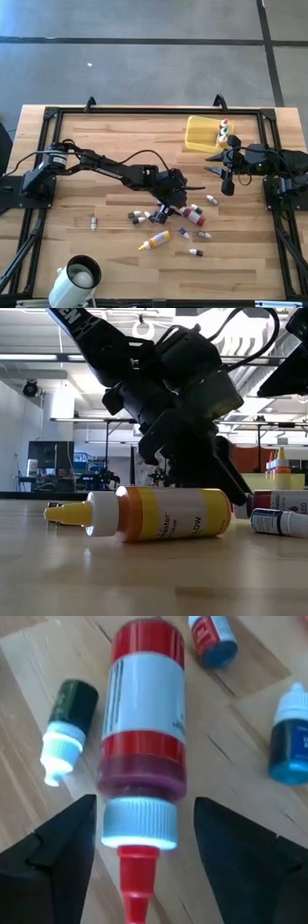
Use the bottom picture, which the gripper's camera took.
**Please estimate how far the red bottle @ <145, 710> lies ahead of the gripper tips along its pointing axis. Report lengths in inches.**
0.3in

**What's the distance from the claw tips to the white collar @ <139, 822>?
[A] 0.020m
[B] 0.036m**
A

